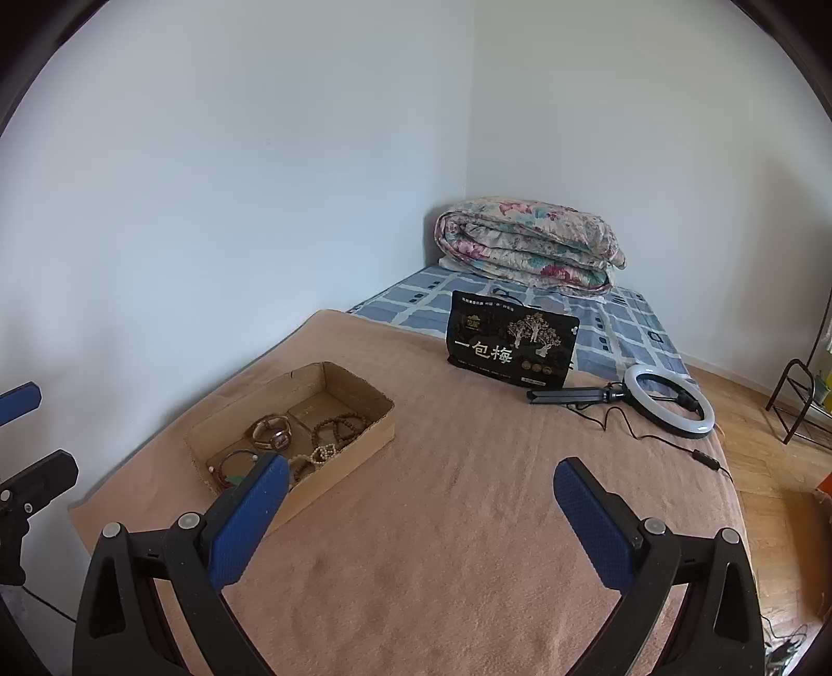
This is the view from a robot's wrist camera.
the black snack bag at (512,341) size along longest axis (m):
0.238
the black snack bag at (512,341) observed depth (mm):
553
